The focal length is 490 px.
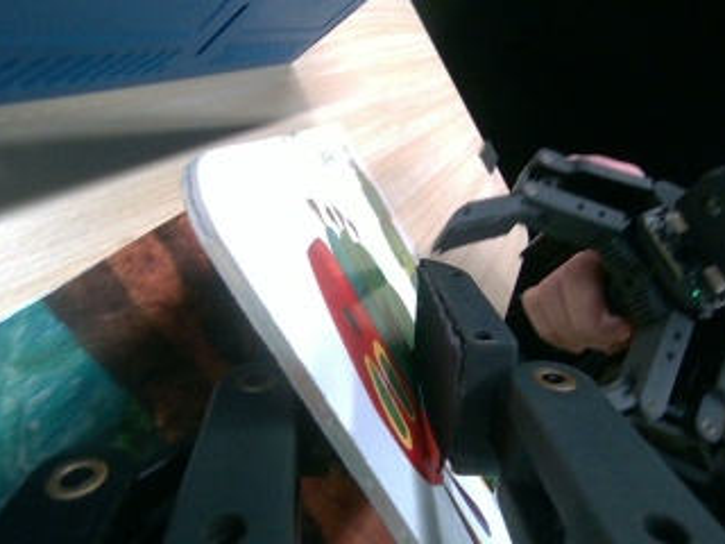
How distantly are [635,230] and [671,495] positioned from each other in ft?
0.642

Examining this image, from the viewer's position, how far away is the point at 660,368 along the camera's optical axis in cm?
19.2

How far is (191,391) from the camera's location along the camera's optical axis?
0.105 meters

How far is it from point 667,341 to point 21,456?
0.696 ft

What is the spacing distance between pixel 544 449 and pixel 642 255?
190mm

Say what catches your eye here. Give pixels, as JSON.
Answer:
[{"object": "book", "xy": [291, 227]}]

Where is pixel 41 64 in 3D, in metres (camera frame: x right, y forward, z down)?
(-0.073, 0.107, -0.047)

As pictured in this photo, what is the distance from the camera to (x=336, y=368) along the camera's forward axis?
0.076 meters

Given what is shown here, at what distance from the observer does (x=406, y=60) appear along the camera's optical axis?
369 mm

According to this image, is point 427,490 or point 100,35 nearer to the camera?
point 427,490

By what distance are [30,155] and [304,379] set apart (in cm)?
9.7

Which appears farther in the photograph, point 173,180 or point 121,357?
point 173,180

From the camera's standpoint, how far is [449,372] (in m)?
0.084

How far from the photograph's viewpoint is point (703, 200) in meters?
0.202

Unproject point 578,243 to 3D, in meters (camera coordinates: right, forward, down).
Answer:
(0.098, 0.230, -0.013)

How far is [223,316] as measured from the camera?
133 millimetres

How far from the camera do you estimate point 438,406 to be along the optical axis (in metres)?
0.089

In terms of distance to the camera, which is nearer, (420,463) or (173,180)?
(420,463)
